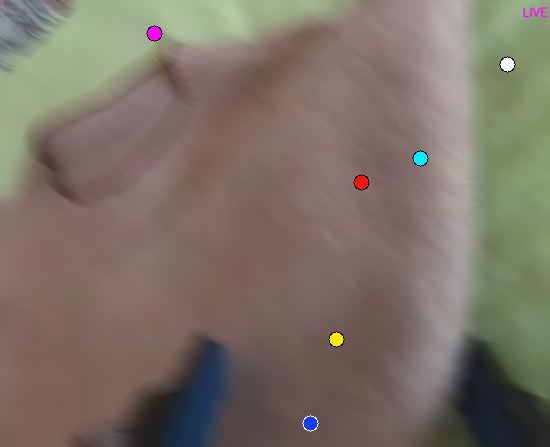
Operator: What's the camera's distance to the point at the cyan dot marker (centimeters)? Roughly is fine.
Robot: Around 12cm.
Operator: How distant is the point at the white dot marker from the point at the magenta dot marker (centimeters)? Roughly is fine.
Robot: 22cm or so.
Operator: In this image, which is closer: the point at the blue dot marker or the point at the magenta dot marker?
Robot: The nearer one is the point at the blue dot marker.
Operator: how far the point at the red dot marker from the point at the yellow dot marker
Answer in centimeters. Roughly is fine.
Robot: They're about 4cm apart.
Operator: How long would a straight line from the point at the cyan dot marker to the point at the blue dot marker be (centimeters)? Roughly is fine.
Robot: Looks like 7cm.
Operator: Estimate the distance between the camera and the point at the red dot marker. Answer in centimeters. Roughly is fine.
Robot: Roughly 12cm from the viewpoint.
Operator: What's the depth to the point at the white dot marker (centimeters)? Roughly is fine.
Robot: Its depth is about 13cm.
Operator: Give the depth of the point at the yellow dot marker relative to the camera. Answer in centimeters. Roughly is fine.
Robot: 12cm, roughly.
